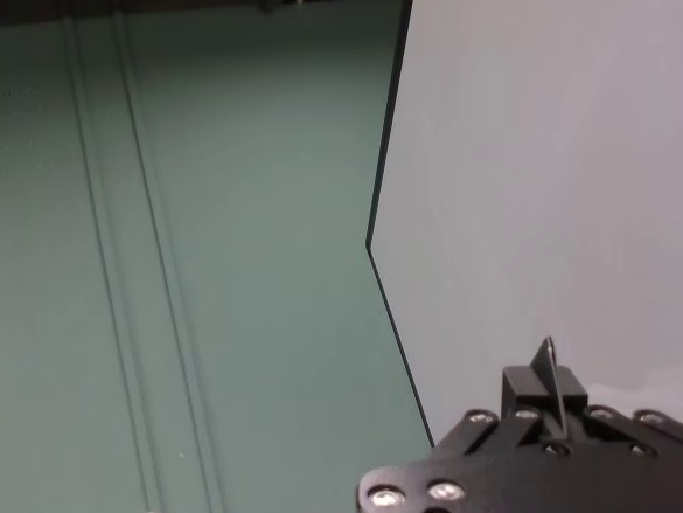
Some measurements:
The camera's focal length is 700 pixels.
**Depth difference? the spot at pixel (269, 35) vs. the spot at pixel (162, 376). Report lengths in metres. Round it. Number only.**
0.4

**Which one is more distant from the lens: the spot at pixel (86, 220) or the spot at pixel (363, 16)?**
spot at pixel (363, 16)

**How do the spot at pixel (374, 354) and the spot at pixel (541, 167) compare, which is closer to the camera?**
spot at pixel (541, 167)

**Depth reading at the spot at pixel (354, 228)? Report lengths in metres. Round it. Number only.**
1.7

